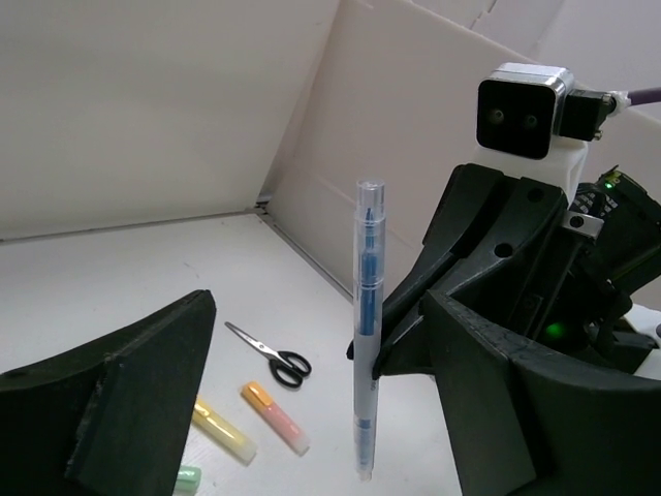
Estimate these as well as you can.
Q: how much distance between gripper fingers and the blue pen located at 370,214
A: 47 millimeters
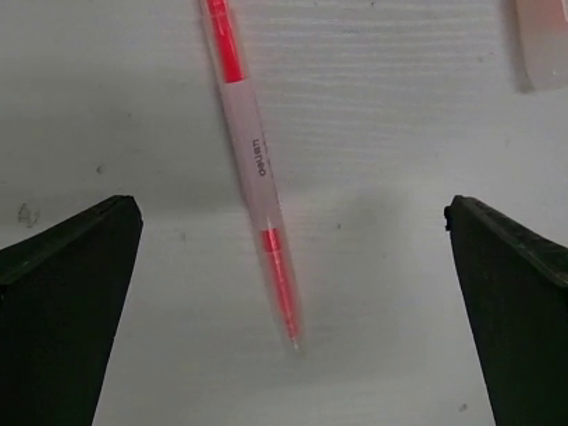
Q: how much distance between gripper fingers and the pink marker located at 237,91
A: 38 millimeters
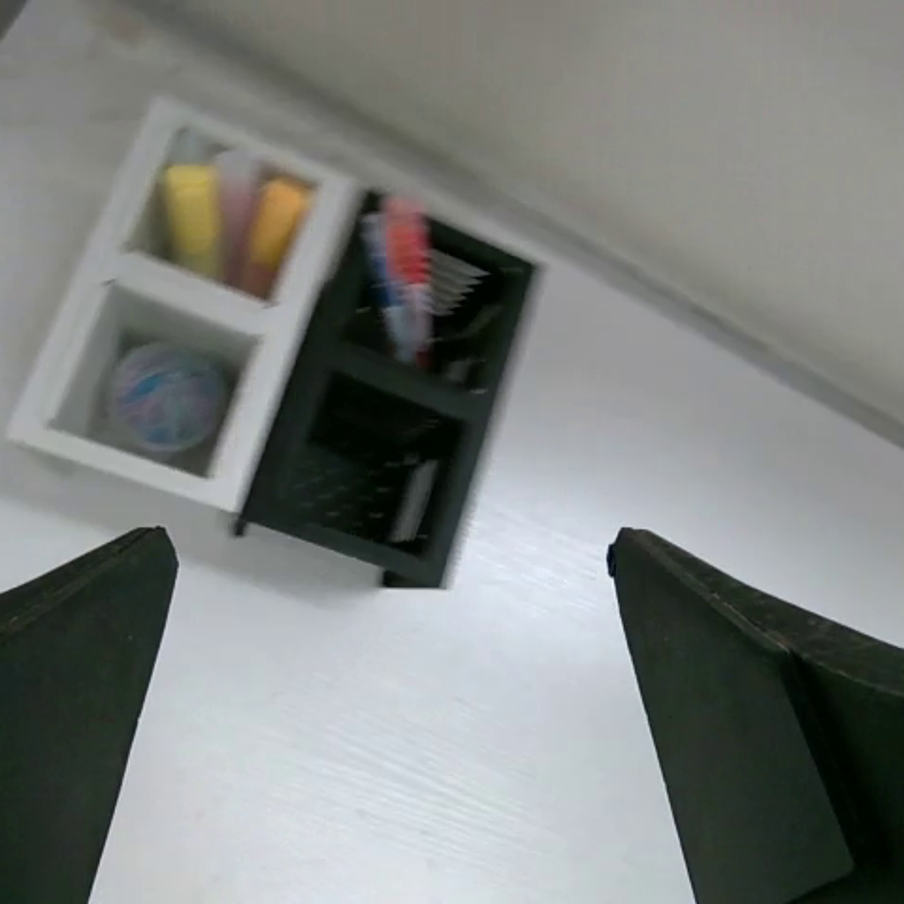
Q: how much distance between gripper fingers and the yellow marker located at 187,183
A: 284 millimeters
